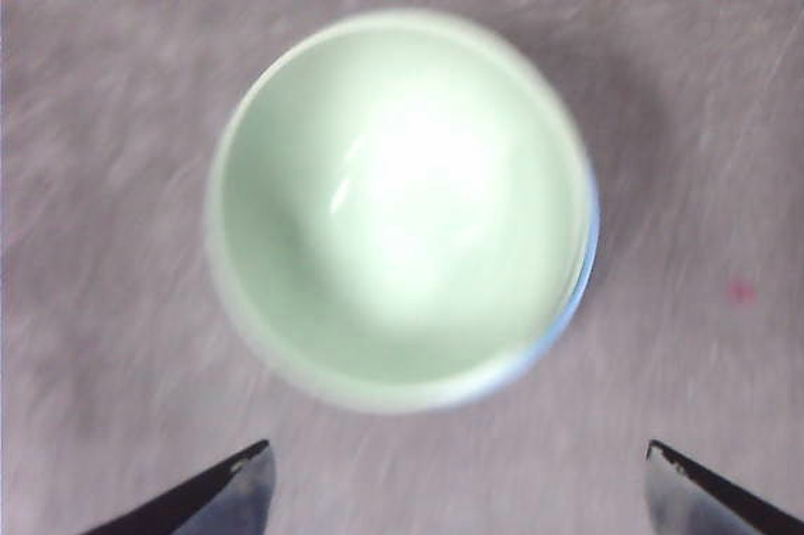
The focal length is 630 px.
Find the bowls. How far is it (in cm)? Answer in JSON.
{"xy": [401, 209], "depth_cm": 30.3}
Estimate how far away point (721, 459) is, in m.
0.254
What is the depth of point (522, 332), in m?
0.219
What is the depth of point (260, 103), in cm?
22.9
